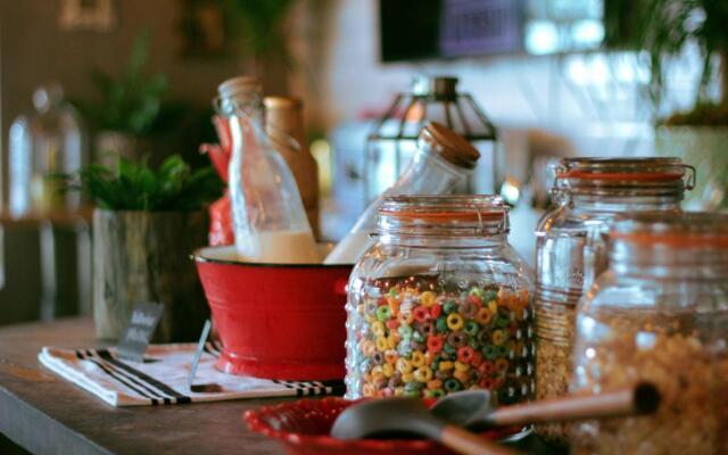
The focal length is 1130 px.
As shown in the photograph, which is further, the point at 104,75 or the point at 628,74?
the point at 104,75

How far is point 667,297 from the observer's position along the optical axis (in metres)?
0.74

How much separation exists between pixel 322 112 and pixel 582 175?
4.98 m

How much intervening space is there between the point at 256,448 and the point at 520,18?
3.49 metres

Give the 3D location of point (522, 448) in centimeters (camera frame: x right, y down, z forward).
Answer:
(13, 18, 90)

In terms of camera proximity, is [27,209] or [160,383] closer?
[160,383]

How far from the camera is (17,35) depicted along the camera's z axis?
5.16 meters

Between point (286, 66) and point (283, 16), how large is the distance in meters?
0.51

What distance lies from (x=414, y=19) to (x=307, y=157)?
3.59m

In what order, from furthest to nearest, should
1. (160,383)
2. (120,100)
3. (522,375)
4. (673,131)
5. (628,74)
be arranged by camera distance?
(120,100)
(628,74)
(673,131)
(160,383)
(522,375)

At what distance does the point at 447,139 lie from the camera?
110 centimetres

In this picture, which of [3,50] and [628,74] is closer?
[628,74]

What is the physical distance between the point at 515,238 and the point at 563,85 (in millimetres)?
2364

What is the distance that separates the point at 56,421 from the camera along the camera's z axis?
104cm

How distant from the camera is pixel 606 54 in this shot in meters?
3.62

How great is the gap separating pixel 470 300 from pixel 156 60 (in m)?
4.89

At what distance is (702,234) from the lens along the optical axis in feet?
2.33

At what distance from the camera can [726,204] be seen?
243 cm

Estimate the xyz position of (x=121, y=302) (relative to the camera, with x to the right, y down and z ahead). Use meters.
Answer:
(-0.31, 0.10, 1.47)

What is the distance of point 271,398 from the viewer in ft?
3.75

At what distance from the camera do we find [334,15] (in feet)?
18.6

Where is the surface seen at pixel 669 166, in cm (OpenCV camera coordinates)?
(24, -5, 88)

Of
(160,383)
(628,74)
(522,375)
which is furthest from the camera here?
(628,74)
